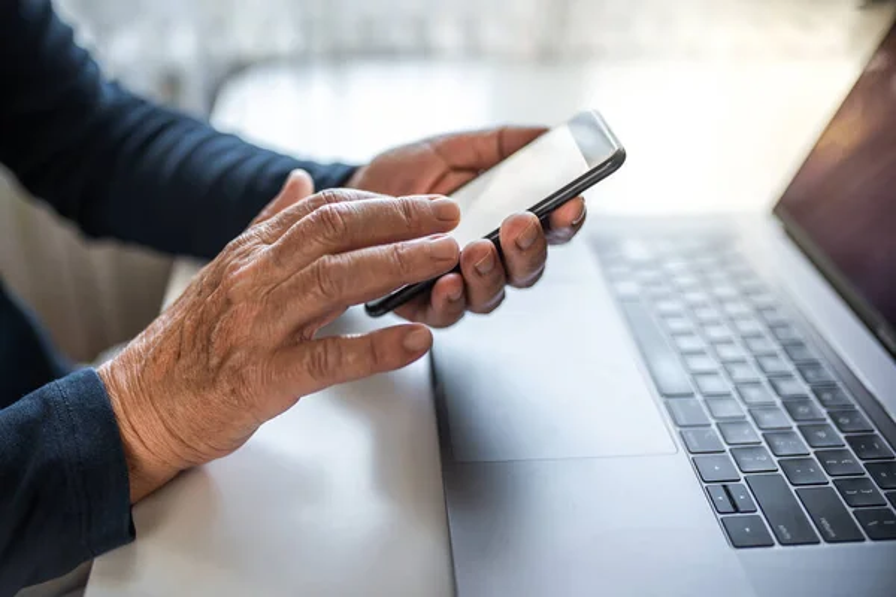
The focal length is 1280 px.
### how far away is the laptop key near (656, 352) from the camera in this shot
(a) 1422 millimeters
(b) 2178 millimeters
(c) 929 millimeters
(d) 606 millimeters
(d)

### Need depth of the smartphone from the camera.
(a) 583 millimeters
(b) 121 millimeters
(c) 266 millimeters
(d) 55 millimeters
(a)

